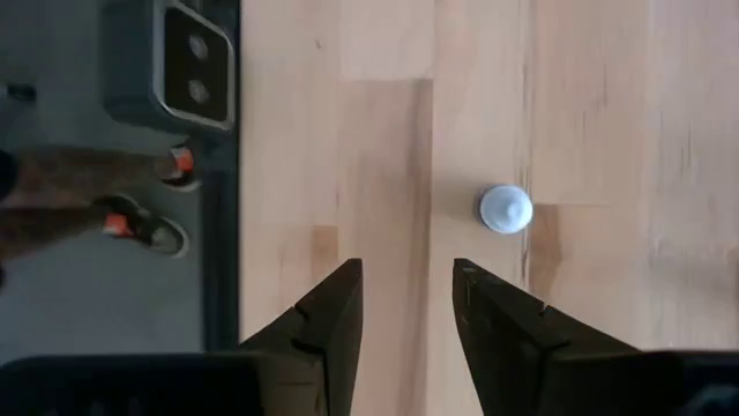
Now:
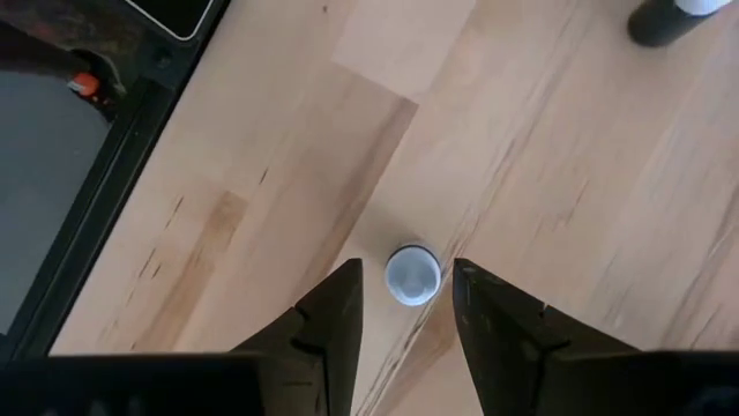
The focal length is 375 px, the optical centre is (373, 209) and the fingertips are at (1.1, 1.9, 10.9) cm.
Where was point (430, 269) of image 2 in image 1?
[515, 199]
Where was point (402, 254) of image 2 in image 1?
[487, 198]
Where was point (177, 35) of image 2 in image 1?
[217, 121]
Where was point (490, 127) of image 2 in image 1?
[500, 65]
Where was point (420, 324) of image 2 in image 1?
[526, 251]
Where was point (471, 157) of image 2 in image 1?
[497, 97]
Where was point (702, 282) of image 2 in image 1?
out of view
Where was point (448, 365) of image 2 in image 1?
[568, 273]
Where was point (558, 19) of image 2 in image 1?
out of view
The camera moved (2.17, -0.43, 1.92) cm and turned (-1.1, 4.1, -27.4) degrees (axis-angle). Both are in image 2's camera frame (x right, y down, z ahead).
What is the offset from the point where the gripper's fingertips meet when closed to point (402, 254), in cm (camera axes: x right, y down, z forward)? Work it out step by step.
Match in image 1: (487, 198)
Lens distortion: small
Without the rotation = (487, 198) rotated by (1.1, -4.1, 27.4) degrees = (453, 238)
Shift in x = 453 − 402 = 51 px
Pixels from centre = 453 − 373 = 80 px
Depth = (focal length × move right − pixels from centre × move ahead) ÷ shift = (375 × 2.17 − 80 × 1.92) ÷ 51 = (813.75 − 153.6) ÷ 51 = 660.15 ÷ 51 = 12.9 cm
Right of the camera = (x − centre x) × depth ÷ focal length = (402 − 373) × 12.9 ÷ 375 = 1.0 cm
Down from the camera = (y − centre y) × depth ÷ focal length = (254 − 209) × 12.9 ÷ 375 = 1.5 cm
From the fingertips = (right, down, depth) − fingertips = (1.0, 1.5, 12.9) − (1.1, 1.9, 10.9) = (-0.1, -0.4, 2.0) cm
Between the fingers? no
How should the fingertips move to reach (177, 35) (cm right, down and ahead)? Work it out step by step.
Match in image 1: (217, 121)
Lens distortion: small
Without the rotation = (217, 121) rotated by (1.1, -4.1, 27.4) degrees = (247, 40)
Shift in x = 247 − 177 = 70 px
Pixels from centre = 247 − 373 = -126 px
Depth = (focal length × move right − pixels from centre × move ahead) ÷ shift = (375 × 2.17 − (-126) × 1.92) ÷ 70 = (813.75 − (-241.92)) ÷ 70 = 1055.67 ÷ 70 = 15.1 cm
Right of the camera = (x − centre x) × depth ÷ focal length = (177 − 373) × 15.1 ÷ 375 = -7.9 cm
Down from the camera = (y − centre y) × depth ÷ focal length = (35 − 209) × 15.1 ÷ 375 = -7.0 cm
From the fingertips = (right, down, depth) − fingertips = (-7.9, -7.0, 15.1) − (1.1, 1.9, 10.9) = (-9.0, -8.9, 4.2) cm
Between the fingers? no
